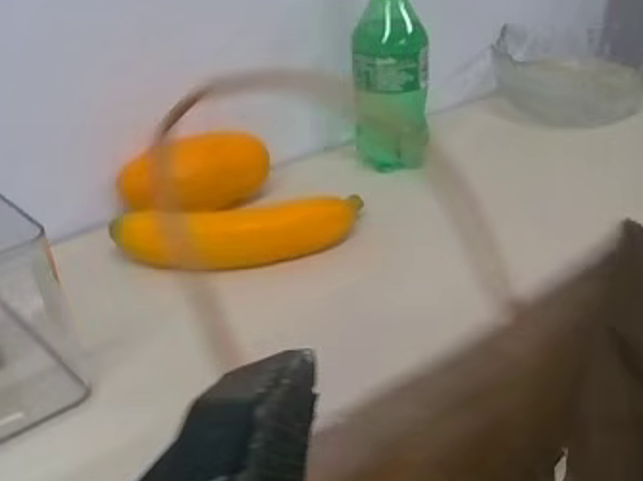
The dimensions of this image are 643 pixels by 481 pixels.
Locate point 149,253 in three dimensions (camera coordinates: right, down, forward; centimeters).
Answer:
(-11.5, 1.0, 54.1)

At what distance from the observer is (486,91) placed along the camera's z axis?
820mm

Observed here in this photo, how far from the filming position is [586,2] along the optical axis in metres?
0.868

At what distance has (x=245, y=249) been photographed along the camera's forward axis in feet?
1.724

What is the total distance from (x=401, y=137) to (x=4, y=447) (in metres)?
0.388

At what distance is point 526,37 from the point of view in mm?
829

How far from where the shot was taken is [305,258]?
1.765 ft

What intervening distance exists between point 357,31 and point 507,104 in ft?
0.792

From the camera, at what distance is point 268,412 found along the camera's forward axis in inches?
3.11

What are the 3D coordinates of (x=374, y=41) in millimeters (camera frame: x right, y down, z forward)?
(43, -155, 609)

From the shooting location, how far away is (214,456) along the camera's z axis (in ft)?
0.237

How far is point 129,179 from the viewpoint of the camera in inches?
23.37

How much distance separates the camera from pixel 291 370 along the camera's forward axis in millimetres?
92

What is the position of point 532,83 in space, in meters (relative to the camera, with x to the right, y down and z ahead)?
(0.204, -0.152, 0.730)
